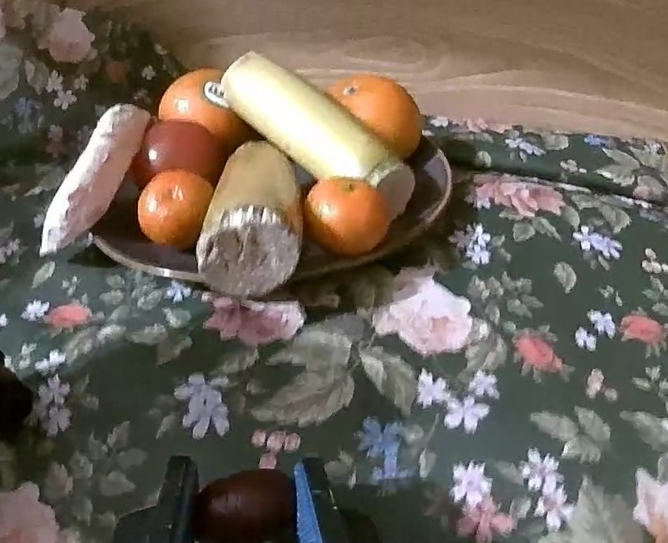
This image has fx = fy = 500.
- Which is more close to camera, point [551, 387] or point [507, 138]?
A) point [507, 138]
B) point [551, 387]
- B
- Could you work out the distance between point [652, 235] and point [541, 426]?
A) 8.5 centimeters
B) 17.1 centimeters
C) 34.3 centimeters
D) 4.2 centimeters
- B
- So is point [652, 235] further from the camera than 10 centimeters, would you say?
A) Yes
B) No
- A
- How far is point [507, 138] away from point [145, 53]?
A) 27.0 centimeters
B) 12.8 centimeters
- A
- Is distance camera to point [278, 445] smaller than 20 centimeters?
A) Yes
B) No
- A
